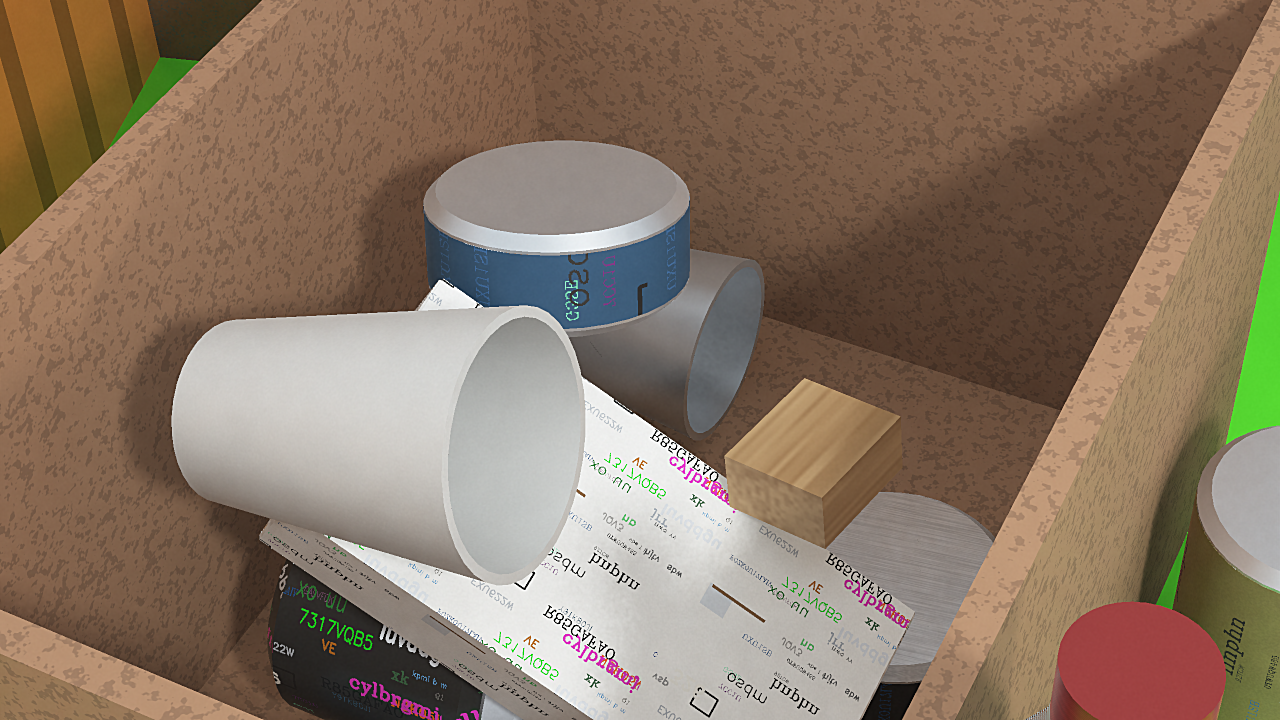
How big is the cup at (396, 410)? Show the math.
Actual size: about 11.3 cm
Edge pixels: (192, 350), (581, 465)
Size in pixels = sqrt((581 - 192)^2 + (465 - 350)^2) = 406 px
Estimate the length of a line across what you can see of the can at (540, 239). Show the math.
Actual size: about 8.3 cm
Edge pixels: (425, 239), (689, 239)
Size in pixels = 689 - 425 = 264 px
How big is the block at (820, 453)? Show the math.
Actual size: about 4.9 cm
Edge pixels: (759, 518), (868, 404)
Size in pixels = sqrt((868 - 759)^2 + (518 - 404)^2) = 158 px
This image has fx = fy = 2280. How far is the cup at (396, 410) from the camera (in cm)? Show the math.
Distance from the camera = focal length * actual size / size in pixels = 2280 * 11.3 / 406 = 63.5 cm
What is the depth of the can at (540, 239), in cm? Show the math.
Distance from the camera = focal length * actual size / size in pixels = 2280 * 8.3 / 264 = 71.7 cm
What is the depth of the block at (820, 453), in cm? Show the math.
Distance from the camera = focal length * actual size / size in pixels = 2280 * 4.9 / 158 = 70.7 cm
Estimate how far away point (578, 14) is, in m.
0.865
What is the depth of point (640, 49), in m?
0.862
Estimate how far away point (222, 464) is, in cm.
62.4
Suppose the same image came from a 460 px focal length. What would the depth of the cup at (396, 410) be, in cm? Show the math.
Distance from the camera = focal length * actual size / size in pixels = 460 * 11.3 / 406 = 12.8 cm
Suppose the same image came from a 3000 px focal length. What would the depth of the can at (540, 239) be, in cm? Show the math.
Distance from the camera = focal length * actual size / size in pixels = 3000 * 8.3 / 264 = 94.3 cm
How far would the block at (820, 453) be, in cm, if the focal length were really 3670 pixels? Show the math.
Distance from the camera = focal length * actual size / size in pixels = 3670 * 4.9 / 158 = 113.8 cm
